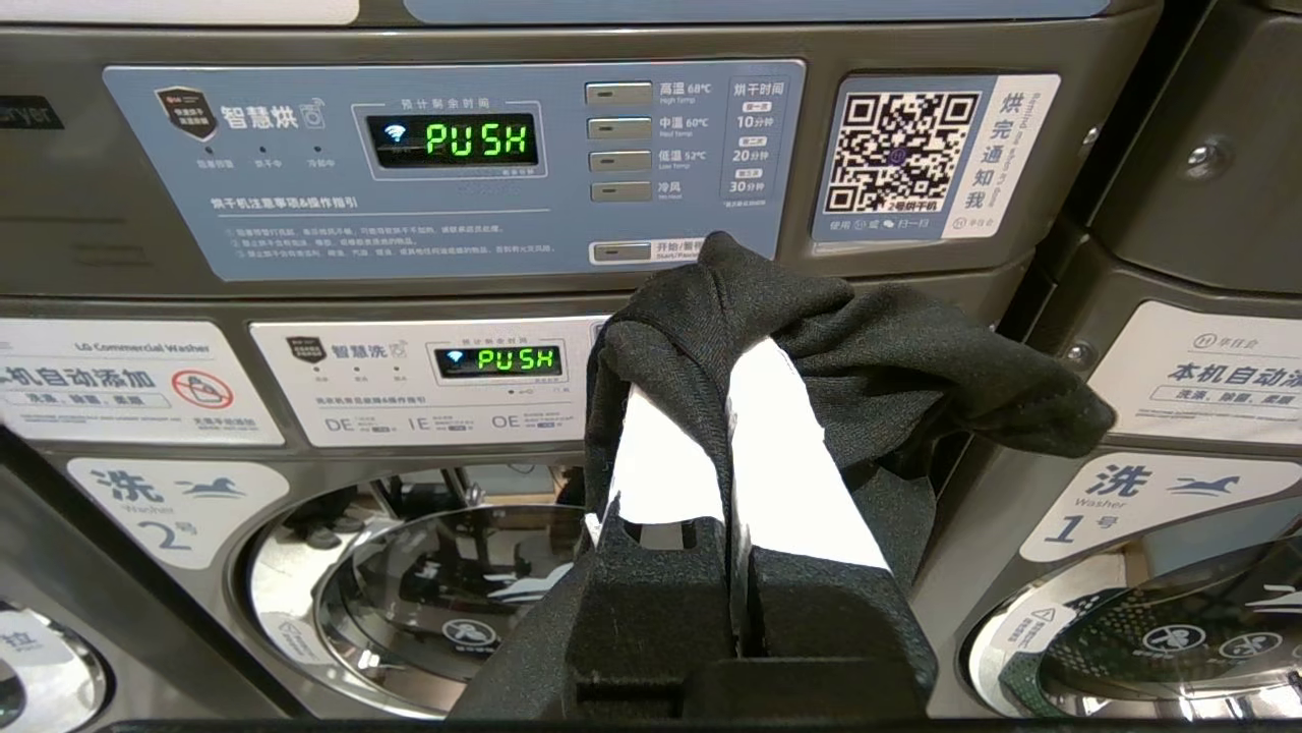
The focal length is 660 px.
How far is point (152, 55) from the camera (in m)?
0.25
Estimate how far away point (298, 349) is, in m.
0.36
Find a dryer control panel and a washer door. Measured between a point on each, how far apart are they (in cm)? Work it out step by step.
Dryer control panel: pixel (448, 163), depth ≈ 28.7 cm
Washer door: pixel (448, 589), depth ≈ 59.5 cm
Difference in the image plane ≈ 30.5 cm
Depth difference = 59.5 - 28.7 = 30.8 cm
Distance = √(difference in the image plane² + depth difference²) = √(30.5² + 30.8²) = 43.3 cm
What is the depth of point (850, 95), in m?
0.28
